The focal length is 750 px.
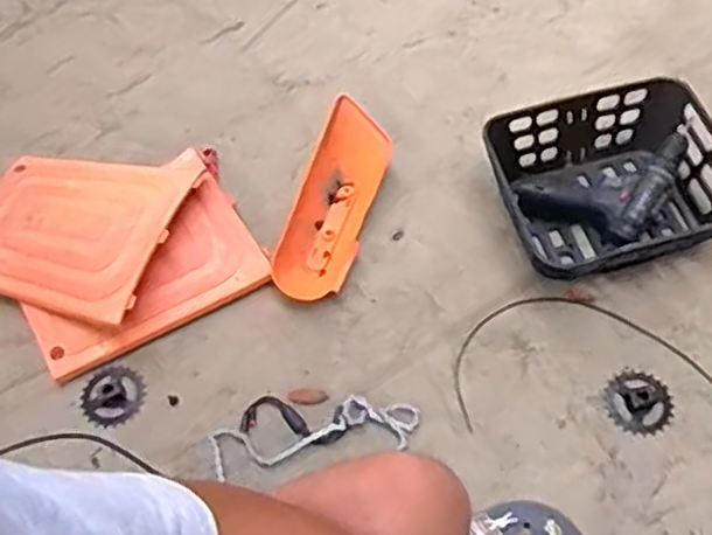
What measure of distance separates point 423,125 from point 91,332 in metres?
0.61

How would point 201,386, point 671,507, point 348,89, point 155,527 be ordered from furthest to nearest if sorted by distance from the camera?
point 348,89 > point 201,386 > point 671,507 > point 155,527

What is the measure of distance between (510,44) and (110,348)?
2.777 feet

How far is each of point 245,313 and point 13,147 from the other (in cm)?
52.9

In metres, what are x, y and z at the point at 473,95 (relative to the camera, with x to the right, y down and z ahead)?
(0.200, -0.294, 1.274)

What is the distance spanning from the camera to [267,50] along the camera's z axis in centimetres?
133.7

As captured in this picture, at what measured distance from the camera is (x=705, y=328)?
103.5 cm

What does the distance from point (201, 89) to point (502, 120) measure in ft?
1.74

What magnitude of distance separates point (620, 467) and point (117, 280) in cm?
70.9

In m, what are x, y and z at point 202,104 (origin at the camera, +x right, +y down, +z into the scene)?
(-0.262, -0.278, 1.275)

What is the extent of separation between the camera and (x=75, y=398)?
1.02m

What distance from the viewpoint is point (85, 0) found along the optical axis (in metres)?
1.43

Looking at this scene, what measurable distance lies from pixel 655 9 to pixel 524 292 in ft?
2.12

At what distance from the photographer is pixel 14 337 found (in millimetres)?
1074

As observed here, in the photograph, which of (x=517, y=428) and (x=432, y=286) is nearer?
(x=517, y=428)

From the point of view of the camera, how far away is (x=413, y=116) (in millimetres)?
1254

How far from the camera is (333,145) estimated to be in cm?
118.2

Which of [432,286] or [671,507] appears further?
[432,286]

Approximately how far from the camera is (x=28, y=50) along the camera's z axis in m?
1.36

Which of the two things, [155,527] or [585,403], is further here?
[585,403]

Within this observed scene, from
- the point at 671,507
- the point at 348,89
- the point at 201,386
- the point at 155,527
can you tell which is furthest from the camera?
the point at 348,89

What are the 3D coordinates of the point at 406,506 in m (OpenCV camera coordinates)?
(0.031, 0.148, 0.462)

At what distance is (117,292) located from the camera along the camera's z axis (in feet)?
3.36
